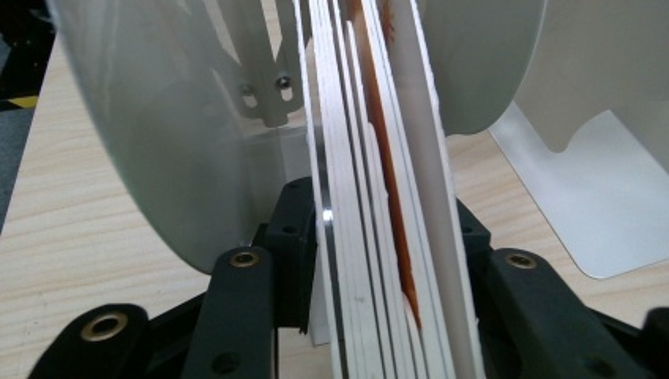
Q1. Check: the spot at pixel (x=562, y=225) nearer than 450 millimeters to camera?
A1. yes

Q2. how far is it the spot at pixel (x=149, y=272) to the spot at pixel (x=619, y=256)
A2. 255 millimeters

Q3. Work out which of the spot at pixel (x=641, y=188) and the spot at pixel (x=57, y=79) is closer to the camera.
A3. the spot at pixel (x=641, y=188)

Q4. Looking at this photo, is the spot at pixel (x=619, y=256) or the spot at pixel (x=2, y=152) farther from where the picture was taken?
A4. the spot at pixel (x=2, y=152)

